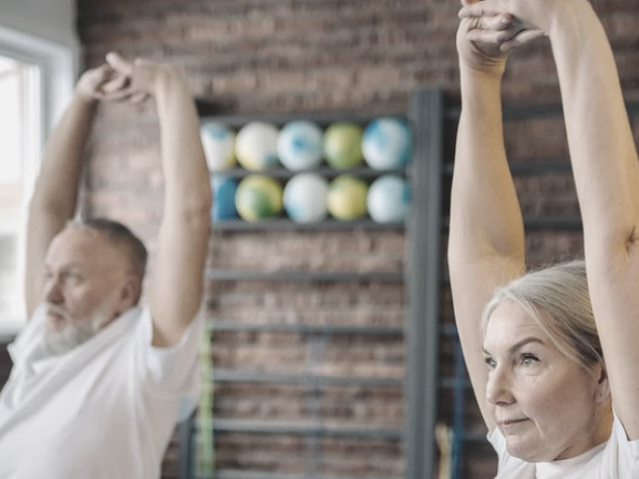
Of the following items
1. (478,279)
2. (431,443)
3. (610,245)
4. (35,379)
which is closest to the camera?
(610,245)

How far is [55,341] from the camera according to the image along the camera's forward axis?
1.87 meters

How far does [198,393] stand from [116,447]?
29 centimetres

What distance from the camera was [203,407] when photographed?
4.53 meters

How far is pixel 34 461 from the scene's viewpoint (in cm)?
169

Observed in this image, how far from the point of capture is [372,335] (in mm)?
4435

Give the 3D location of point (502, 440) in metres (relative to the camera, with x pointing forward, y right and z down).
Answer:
(1.17, 0.26, 0.28)

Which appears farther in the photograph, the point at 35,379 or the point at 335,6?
the point at 335,6

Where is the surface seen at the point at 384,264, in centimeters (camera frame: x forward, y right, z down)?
(443, 35, 14)

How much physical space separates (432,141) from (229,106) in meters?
1.23

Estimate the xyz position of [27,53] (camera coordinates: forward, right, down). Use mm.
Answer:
(4601, -1609, -1024)

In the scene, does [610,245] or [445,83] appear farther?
[445,83]

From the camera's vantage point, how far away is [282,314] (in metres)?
4.55

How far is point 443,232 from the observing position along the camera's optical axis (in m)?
4.28

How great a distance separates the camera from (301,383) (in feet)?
14.8

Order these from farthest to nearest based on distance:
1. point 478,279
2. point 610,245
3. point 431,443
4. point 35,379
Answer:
point 431,443 → point 35,379 → point 478,279 → point 610,245

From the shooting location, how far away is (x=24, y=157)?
4679 millimetres

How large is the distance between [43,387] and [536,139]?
3.09 m

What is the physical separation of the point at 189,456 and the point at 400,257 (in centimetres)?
155

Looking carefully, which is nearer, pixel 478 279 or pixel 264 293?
pixel 478 279

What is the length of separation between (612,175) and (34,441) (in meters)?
1.32

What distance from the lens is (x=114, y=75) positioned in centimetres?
200

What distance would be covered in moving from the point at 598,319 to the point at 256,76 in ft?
13.0
